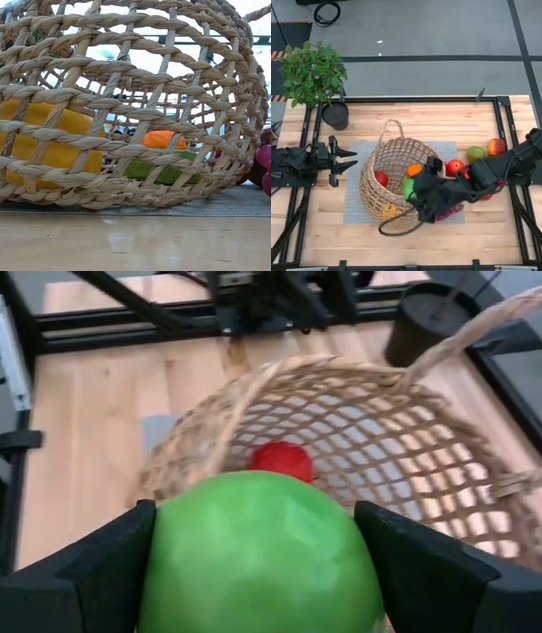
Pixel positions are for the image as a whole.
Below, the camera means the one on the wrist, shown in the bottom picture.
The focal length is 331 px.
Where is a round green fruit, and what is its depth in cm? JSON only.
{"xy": [256, 562], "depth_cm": 7.5}
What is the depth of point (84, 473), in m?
0.43
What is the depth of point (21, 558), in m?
0.37
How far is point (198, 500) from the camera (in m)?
0.09
